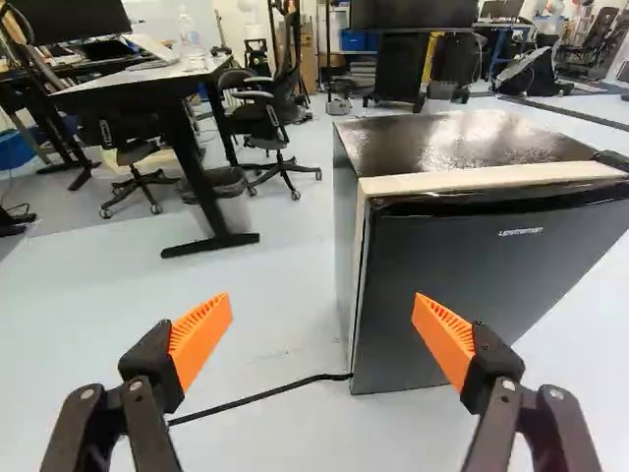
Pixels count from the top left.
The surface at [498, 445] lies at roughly 8.1 centimeters from the camera.
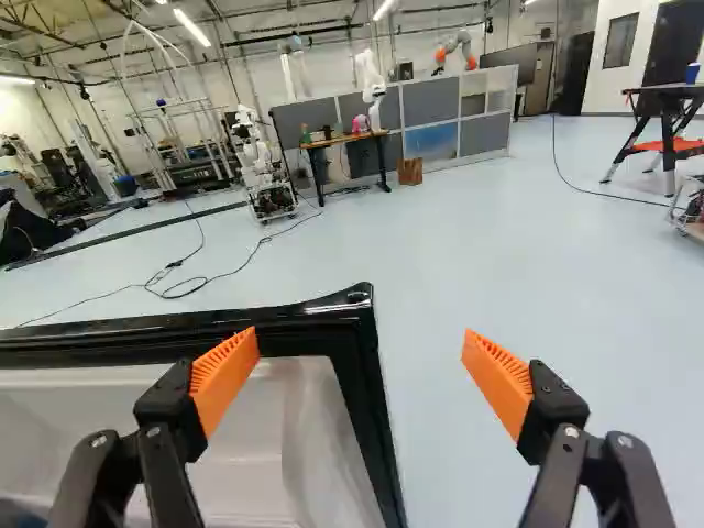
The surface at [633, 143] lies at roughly 219.6 centimeters from the camera.
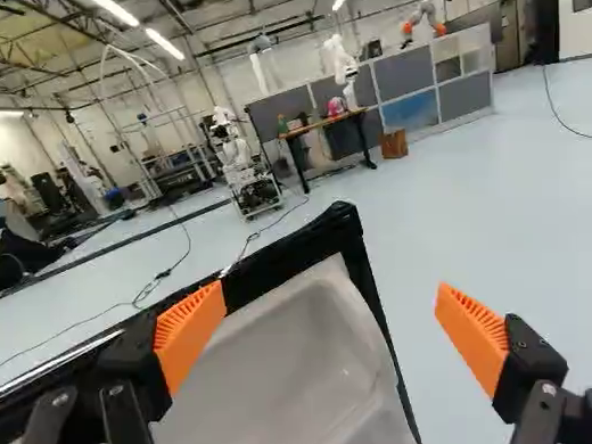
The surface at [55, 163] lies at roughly 759.7 centimeters from the camera.
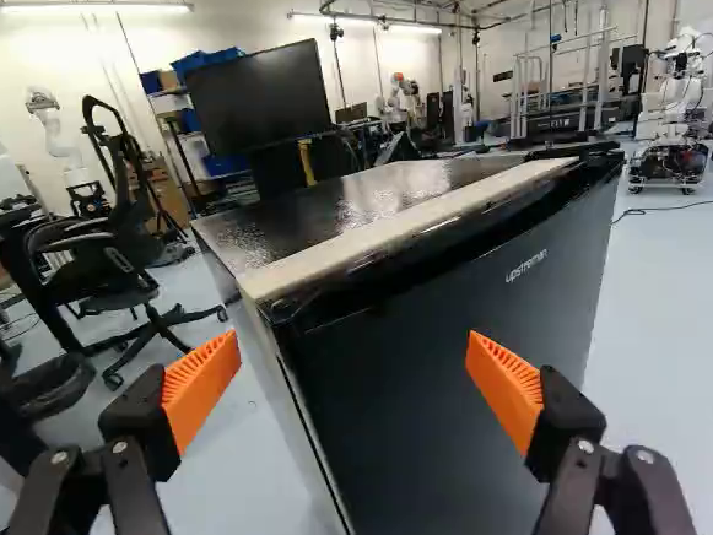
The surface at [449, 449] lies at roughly 27.2 centimeters from the camera.
